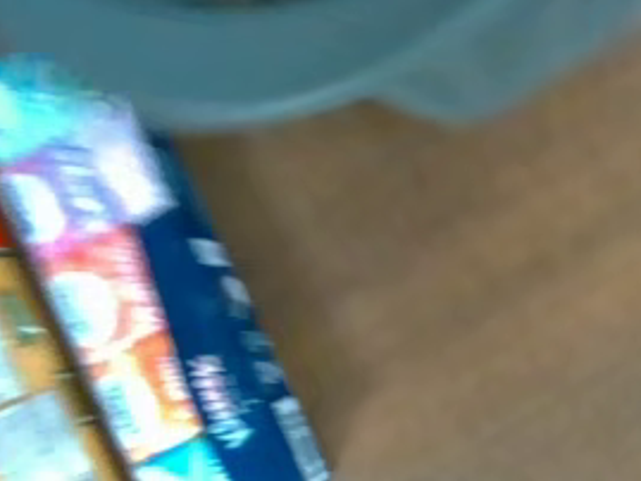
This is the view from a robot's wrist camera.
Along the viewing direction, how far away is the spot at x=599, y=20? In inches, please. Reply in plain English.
The camera is 14.7 inches from the spot at x=599, y=20.
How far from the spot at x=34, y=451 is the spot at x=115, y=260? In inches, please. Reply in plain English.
Estimated: 4.6 inches.
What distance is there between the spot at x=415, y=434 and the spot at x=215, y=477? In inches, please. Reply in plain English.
The distance is about 4.0 inches.
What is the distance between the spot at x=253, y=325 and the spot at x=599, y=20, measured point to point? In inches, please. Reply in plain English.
My estimate is 9.1 inches.
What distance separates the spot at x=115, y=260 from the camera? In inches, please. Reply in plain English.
Maybe 15.4 inches.
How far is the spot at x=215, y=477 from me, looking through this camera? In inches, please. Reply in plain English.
The spot at x=215, y=477 sits about 14.5 inches away.
